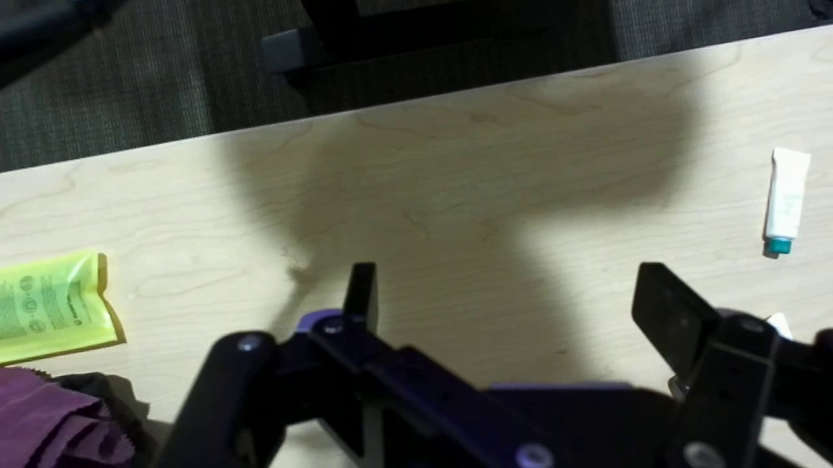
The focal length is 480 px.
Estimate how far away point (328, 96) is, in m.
1.076
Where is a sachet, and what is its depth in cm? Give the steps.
Location: (53, 305)
Edges: (44, 259), (62, 354)
Apparent size = sqrt((62 - 44)**2 + (354 - 259)**2) = 97 px
True size ~ 6.4 cm
Depth = focal length * true size / apparent size = 480 * 6.4 / 97 = 31.7 cm
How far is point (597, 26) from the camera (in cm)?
107.8
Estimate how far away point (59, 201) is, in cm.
31.5
